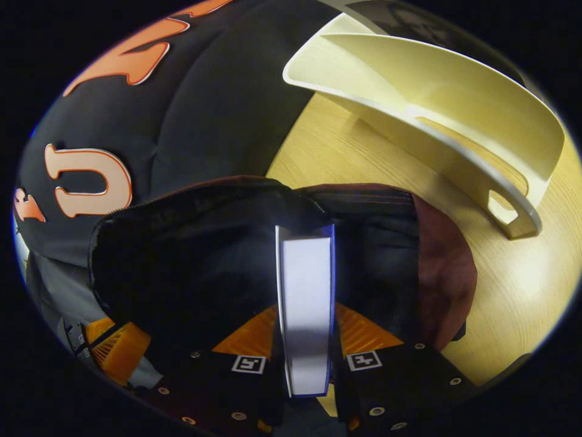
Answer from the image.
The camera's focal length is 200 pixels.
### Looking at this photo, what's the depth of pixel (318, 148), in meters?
0.379

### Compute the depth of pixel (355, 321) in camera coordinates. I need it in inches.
4.0

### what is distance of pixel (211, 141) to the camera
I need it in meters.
0.370

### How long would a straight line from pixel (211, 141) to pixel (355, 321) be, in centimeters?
43.1

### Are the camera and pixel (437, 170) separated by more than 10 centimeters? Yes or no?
yes

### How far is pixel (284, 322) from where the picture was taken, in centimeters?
10.4

